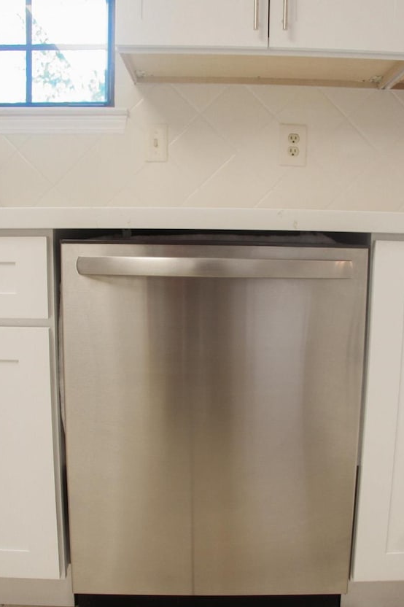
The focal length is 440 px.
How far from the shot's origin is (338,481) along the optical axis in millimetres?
912

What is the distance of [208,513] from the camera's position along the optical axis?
91 cm

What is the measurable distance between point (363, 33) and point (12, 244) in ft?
3.25

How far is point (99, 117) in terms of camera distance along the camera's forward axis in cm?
142

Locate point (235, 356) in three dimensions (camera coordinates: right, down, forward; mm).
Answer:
(67, 105, 876)

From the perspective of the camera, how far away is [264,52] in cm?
114

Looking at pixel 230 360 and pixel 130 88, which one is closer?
pixel 230 360

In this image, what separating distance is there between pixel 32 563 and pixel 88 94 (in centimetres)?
137

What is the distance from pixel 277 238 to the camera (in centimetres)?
95

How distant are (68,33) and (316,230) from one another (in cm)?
117

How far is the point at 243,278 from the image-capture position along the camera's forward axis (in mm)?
864

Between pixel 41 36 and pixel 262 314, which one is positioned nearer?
pixel 262 314

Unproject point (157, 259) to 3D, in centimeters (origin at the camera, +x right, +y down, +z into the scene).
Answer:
(-8, -8, 85)

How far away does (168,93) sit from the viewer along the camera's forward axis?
1.41 meters

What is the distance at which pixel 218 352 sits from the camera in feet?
2.87

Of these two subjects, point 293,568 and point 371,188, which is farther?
point 371,188

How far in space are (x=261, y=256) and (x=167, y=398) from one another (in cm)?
34

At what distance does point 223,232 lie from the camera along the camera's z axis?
1039 mm

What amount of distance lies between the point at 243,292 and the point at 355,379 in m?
0.29

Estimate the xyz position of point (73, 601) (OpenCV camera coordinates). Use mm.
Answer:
(-297, 688, 1006)

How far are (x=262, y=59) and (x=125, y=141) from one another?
0.48m
